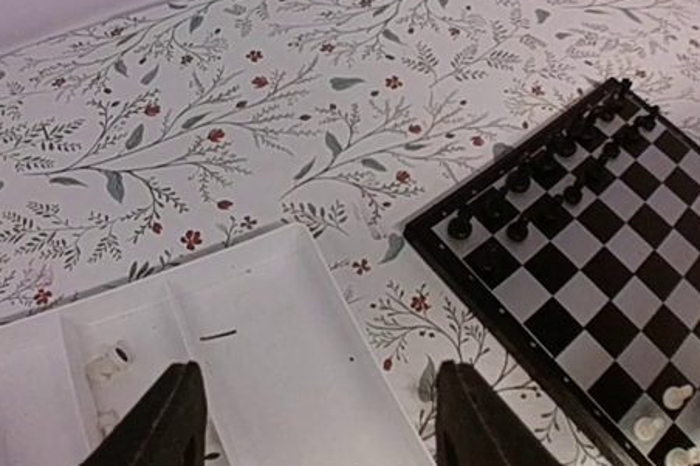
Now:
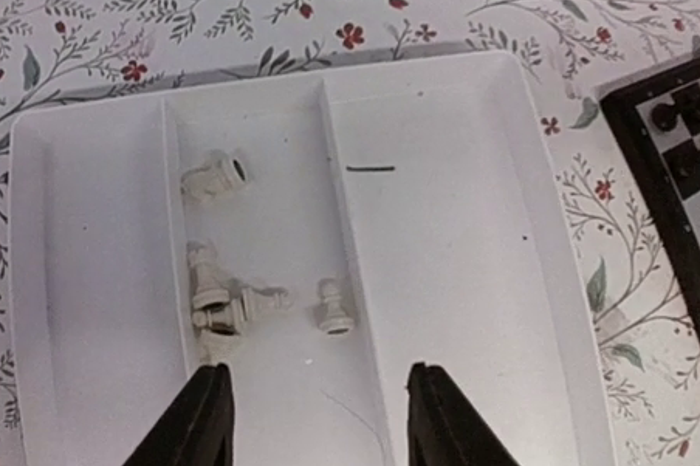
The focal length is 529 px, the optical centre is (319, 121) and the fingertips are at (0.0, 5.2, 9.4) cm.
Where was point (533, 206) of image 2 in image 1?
[348, 334]
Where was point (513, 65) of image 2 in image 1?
[305, 233]
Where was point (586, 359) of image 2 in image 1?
[416, 441]
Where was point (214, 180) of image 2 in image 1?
[106, 365]
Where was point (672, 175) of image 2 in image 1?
[477, 273]
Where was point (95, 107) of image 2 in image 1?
[16, 326]
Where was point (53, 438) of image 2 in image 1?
out of view
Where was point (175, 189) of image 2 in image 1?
[81, 376]
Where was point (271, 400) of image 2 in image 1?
out of view
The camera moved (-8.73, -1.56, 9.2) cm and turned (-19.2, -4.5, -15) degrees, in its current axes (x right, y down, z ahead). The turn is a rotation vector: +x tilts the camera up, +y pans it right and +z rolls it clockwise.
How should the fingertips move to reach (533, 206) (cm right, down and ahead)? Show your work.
Match in image 1: (348, 334)
Lens distortion: too large to triangulate
Depth ≈ 26.0 cm
Right of the camera ≈ 11.3 cm
Down from the camera ≈ 4.5 cm
Offset = (right, down, depth) - fingertips = (11.3, 4.5, 26.0) - (0.0, 5.2, 9.4) = (11.3, -0.7, 16.6) cm
Between the fingers? no
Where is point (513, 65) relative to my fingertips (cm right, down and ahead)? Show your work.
Match in image 1: (305, 233)
Lens distortion: small
With the camera's turn undone = (305, 233) rotated by (19.2, 4.5, 15) degrees = (341, 54)
Disparity in x = 341 - 513 = -172 px
Pixels from centre = 341 - 319 = 22 px
Depth = (focal length * move right - pixels from centre * move ahead) / disparity = (529 * (-8.73) - 22 * 9.2) / (-172) = (-4618.17 - 202.4) / (-172) = -4820.57 / (-172) = 28.0 cm
Right of the camera ≈ 10.8 cm
Down from the camera ≈ -3.1 cm
Offset = (right, down, depth) - fingertips = (10.8, -3.1, 28.0) - (0.0, 5.2, 9.4) = (10.8, -8.3, 18.6) cm
Between the fingers? no
